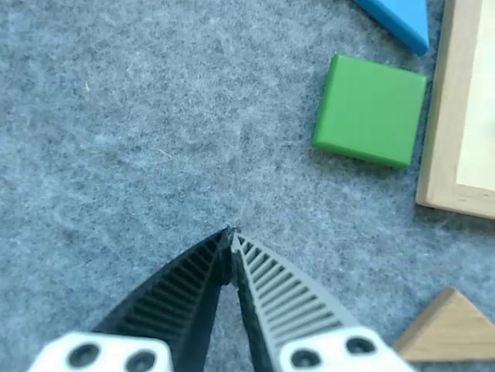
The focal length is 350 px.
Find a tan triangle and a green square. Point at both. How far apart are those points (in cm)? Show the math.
Tan triangle: pixel (445, 329), depth ≈ 12.0 cm
Green square: pixel (370, 108), depth ≈ 12.6 cm
Gap in the image plane ≈ 8.1 cm
Depth gap = 12.6 - 12.0 = 0.6 cm
Distance = √(gap in the image plane² + depth gap²) = √(8.1² + 0.6²) = 8.1 cm
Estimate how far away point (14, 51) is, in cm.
13.8
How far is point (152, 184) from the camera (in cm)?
13.4
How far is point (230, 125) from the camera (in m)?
0.136
